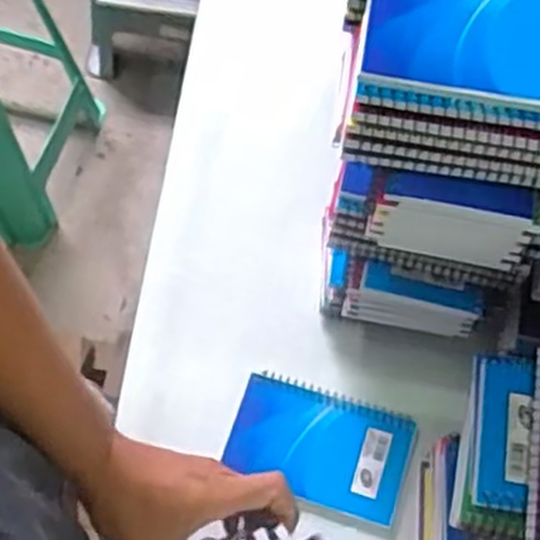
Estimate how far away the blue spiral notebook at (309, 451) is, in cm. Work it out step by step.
Opposite edges: (231, 425), (405, 479)
True size: about 13.5 cm
Size in pixels = sqrt((405 - 231)^2 + (479 - 425)^2) = 182 px
Focal length: about 830 px
Depth = focal length * true size / size in pixels = 830 * 13.5 / 182 = 61.6 cm
